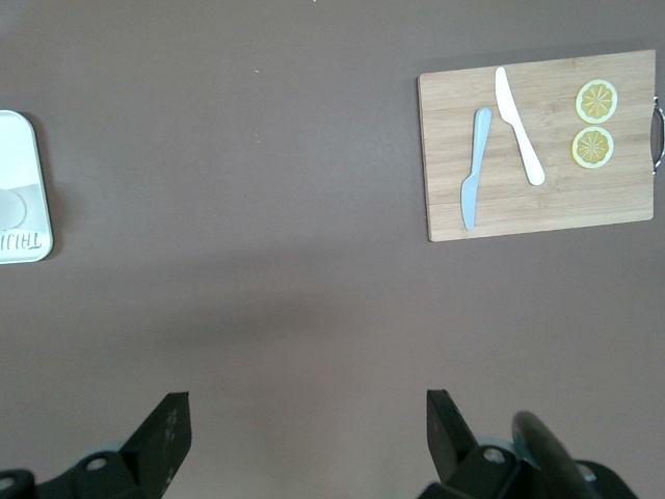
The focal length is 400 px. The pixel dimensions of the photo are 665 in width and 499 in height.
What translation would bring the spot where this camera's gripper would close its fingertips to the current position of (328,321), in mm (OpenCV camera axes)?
(1, 49, 458)

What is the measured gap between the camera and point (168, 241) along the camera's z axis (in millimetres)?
604

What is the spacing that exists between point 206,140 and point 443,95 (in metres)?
0.348

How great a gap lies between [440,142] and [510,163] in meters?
0.108

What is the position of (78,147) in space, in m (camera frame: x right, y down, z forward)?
(-0.376, -0.153, 0.585)

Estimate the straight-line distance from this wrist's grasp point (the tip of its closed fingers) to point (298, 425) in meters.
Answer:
0.532

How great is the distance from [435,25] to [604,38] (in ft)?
0.794

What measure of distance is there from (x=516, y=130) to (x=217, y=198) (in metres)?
0.447

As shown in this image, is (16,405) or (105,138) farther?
(16,405)

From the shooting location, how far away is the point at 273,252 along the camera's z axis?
60.7 cm

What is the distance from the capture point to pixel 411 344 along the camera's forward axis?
62.8 cm

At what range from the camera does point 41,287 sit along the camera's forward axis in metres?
0.613

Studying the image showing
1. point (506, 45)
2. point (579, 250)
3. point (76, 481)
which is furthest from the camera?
point (579, 250)

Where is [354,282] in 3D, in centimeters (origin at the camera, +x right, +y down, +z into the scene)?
(3.0, 4.7, 61.4)

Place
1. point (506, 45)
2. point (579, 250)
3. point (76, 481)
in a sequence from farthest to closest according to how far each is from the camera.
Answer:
point (579, 250) > point (506, 45) > point (76, 481)

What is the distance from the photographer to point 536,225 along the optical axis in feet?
1.956

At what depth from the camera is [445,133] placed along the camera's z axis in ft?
1.895

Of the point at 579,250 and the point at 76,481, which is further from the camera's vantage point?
the point at 579,250

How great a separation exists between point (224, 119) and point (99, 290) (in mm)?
325

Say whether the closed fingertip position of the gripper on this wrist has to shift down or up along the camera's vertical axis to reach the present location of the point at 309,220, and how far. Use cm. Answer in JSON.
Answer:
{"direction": "up", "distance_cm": 10.5}

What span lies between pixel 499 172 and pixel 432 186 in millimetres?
99

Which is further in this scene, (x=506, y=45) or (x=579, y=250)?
(x=579, y=250)

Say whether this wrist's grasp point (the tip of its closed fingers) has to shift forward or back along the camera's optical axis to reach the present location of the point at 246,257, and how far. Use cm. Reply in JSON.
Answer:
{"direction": "forward", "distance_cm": 44.4}

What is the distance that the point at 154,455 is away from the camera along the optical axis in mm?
120

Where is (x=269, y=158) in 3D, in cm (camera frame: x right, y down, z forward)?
(-9.6, -13.6, 58.9)

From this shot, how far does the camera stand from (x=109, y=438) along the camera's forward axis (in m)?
0.645

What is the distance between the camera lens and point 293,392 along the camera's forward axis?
63.8 cm
